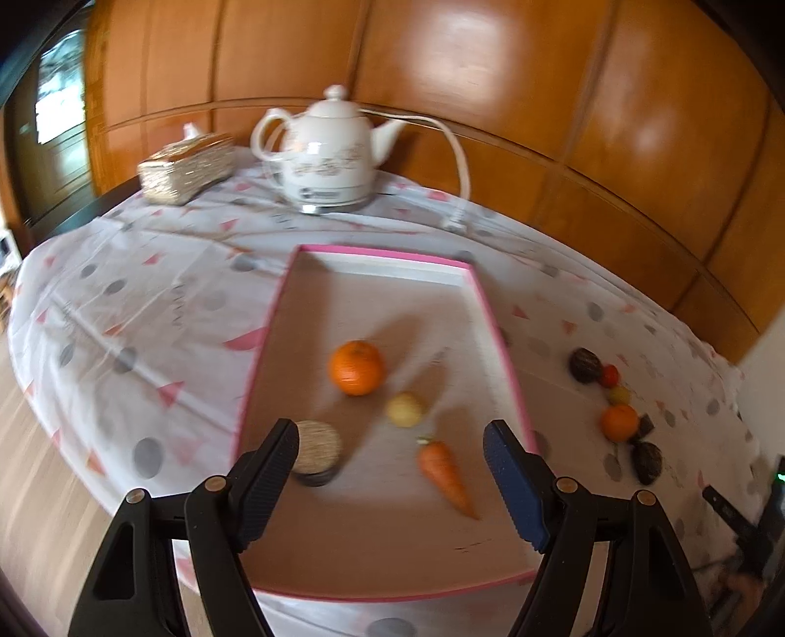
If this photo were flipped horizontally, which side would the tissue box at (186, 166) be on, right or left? Right
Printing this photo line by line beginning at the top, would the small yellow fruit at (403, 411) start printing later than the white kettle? Yes
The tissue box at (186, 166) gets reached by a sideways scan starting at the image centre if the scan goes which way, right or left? Left
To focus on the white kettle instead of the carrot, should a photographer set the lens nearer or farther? Farther
